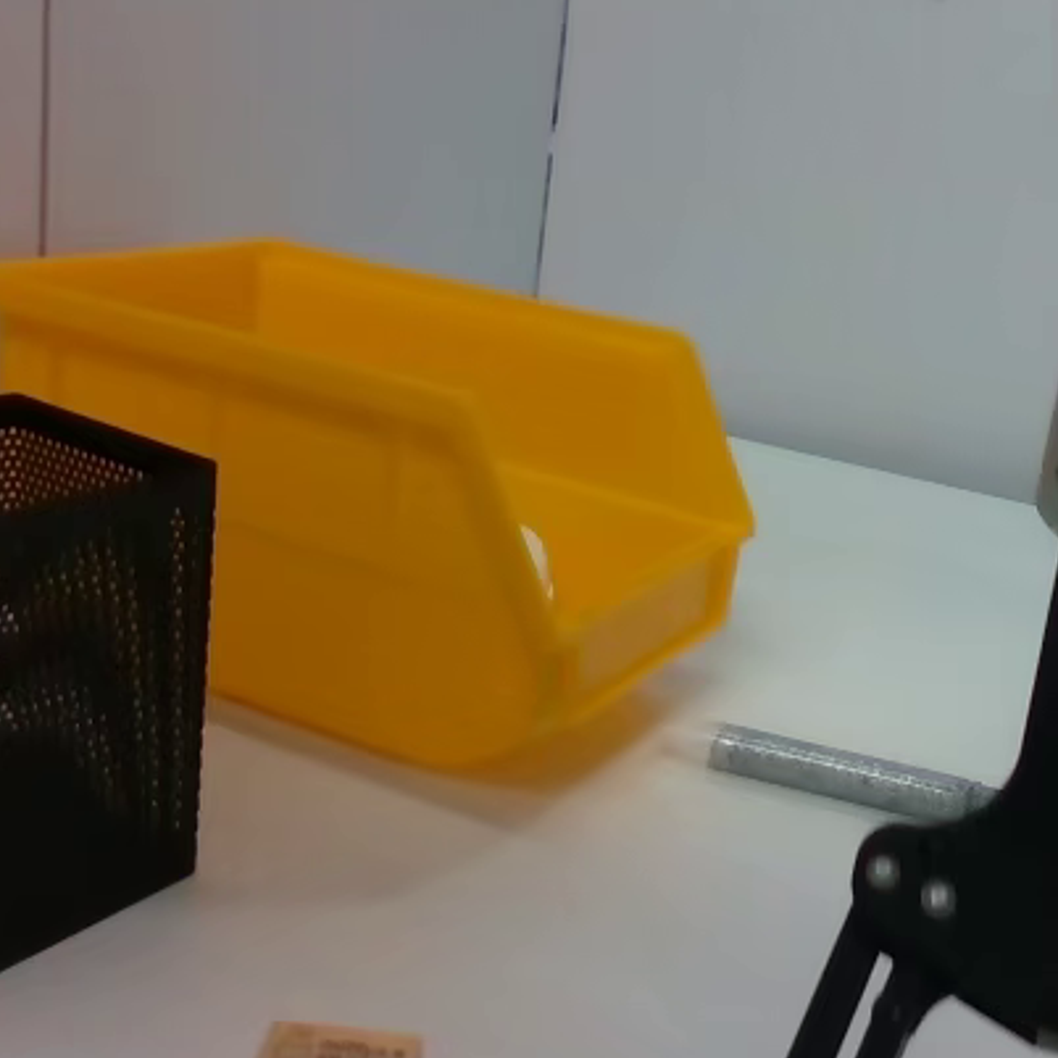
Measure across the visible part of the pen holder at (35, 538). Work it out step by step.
True size ≈ 13.2 cm
Edge pixels: (39, 403), (39, 951)
Size in the image = 951 − 403 = 548 px
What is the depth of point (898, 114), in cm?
86.8
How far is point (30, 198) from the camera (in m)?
0.56
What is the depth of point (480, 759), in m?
0.46
